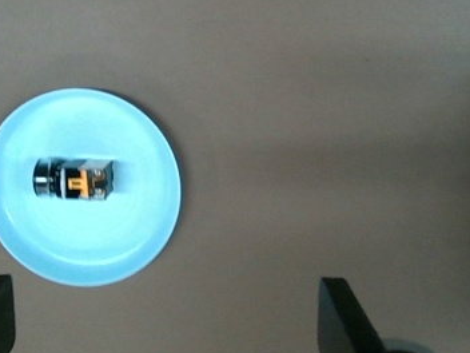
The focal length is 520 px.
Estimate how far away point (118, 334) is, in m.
0.510
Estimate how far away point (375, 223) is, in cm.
48.4
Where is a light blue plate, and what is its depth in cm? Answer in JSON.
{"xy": [83, 244], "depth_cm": 49.4}
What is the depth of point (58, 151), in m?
0.482
